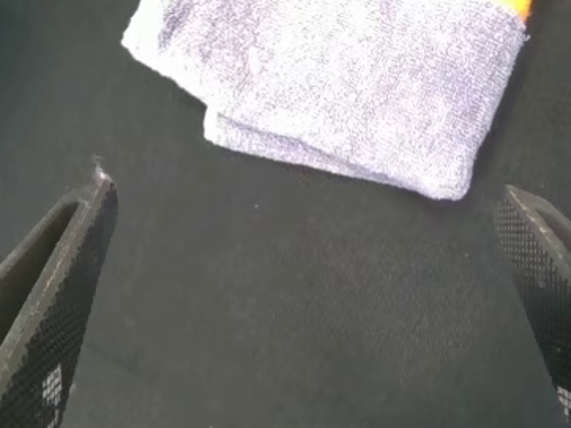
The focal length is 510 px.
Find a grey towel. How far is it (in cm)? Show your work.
Pixel: (343, 59)
Edges: (141, 5), (502, 91)
Apparent size = √((502 - 141)² + (91 - 5)²) = 371 px
Actual size ≈ 16.8 cm
Depth = focal length × actual size / apparent size = 510 × 16.8 / 371 = 23.1 cm
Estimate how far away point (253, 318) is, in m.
0.294
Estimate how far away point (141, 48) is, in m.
0.234
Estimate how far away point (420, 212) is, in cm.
28.0
